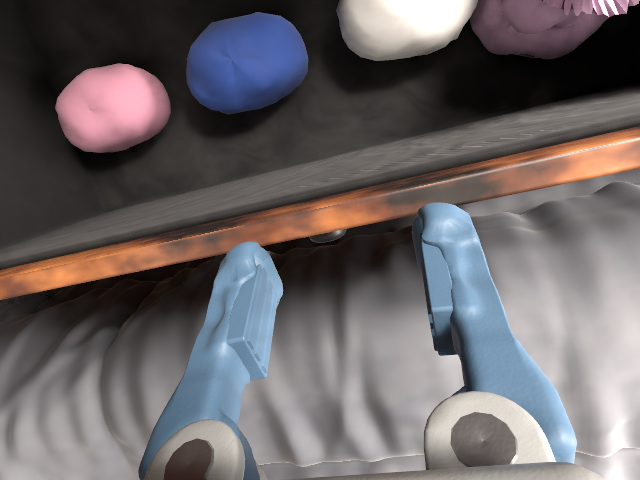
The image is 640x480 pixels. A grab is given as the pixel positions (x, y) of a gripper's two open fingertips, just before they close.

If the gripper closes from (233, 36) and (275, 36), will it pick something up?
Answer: No

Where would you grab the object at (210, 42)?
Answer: [[234, 2], [260, 124]]

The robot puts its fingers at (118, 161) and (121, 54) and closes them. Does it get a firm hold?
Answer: Yes

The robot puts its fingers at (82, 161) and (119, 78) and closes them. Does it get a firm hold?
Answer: No

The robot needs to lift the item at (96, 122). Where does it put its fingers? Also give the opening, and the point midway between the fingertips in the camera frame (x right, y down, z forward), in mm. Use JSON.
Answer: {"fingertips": [[89, 59], [139, 156]], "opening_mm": 82, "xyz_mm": [-168, -107, 314]}

